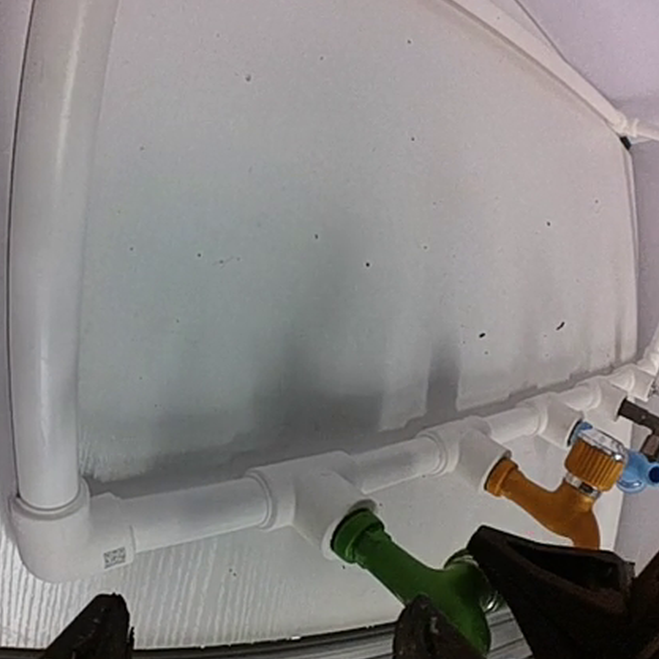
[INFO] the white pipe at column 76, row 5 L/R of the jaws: left
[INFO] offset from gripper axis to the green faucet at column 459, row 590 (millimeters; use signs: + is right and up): +83, -99
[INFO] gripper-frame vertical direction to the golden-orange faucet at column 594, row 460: down
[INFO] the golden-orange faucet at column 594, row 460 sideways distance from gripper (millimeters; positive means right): +199
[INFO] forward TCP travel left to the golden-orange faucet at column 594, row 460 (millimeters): 164
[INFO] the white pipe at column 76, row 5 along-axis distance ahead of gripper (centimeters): 8.6
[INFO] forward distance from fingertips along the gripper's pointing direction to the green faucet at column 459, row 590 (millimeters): 80
